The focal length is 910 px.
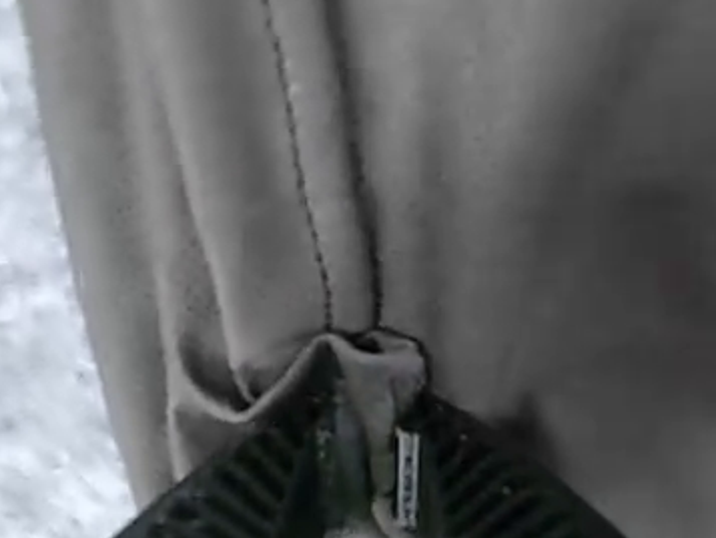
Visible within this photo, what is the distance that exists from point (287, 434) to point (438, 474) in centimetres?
1.9

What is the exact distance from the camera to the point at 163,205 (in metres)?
0.11

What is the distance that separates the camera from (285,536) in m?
0.10

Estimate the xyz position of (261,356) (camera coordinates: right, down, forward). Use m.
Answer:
(-0.012, 0.011, 0.112)

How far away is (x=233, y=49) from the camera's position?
0.325 ft

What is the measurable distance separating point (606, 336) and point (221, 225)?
48 millimetres

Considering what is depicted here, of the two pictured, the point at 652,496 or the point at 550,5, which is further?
the point at 652,496

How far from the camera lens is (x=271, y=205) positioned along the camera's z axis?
0.11 metres

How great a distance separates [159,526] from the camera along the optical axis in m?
0.10

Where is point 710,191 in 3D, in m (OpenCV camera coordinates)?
(0.041, -0.009, 0.103)

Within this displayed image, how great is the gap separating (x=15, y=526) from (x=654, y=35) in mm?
108

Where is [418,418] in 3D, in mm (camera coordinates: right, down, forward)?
(7, 18, 111)

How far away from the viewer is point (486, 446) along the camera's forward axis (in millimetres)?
104

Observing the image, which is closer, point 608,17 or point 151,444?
point 608,17

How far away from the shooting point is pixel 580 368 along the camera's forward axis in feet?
0.37

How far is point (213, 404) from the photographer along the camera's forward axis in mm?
114

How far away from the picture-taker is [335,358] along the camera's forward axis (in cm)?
11.2

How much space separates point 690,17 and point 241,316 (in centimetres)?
6.1
